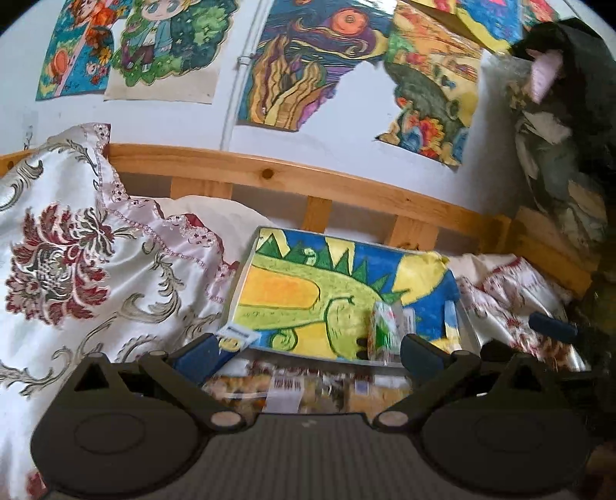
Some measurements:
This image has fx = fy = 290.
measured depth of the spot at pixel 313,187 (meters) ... 0.51
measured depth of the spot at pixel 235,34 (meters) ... 0.41
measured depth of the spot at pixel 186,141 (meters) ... 0.49
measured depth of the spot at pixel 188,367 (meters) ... 0.10
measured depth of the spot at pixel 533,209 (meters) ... 0.58
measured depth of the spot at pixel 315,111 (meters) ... 0.51
